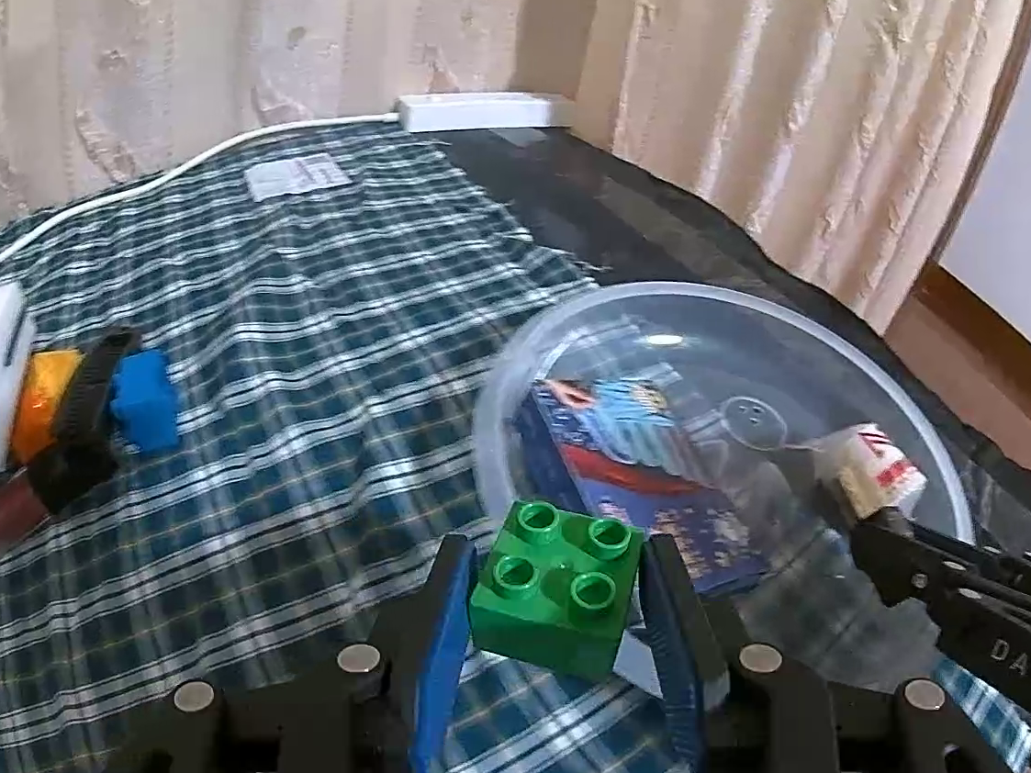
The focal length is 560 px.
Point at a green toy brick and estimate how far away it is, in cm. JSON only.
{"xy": [550, 597], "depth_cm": 10.7}
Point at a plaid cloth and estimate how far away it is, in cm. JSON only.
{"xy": [330, 332], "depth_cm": 27.7}
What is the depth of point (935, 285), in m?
2.126
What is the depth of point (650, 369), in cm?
29.3
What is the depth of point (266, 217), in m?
0.349
